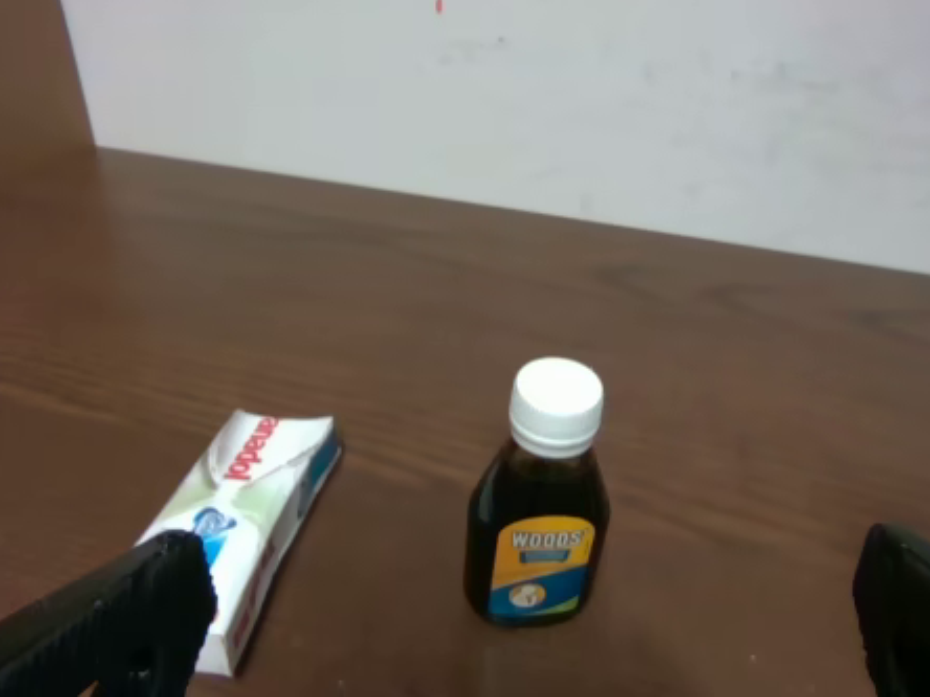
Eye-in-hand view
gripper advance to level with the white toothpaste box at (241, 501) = 14.0 centimetres
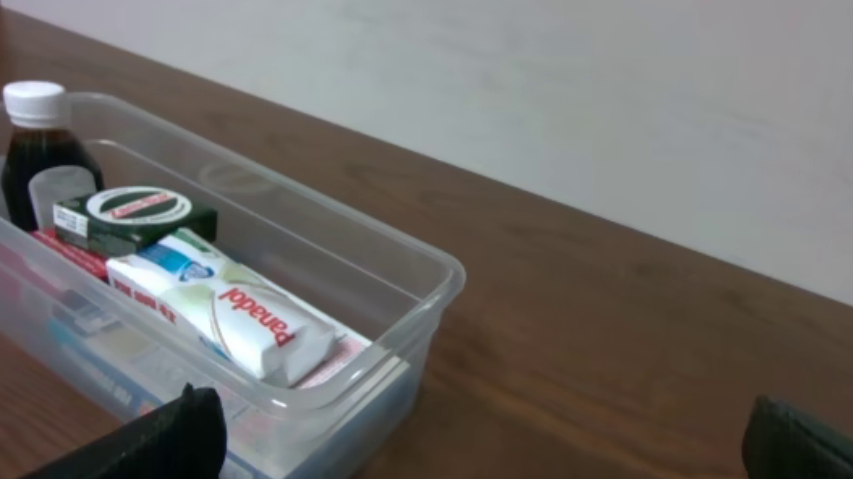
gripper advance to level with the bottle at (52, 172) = 23.7 centimetres
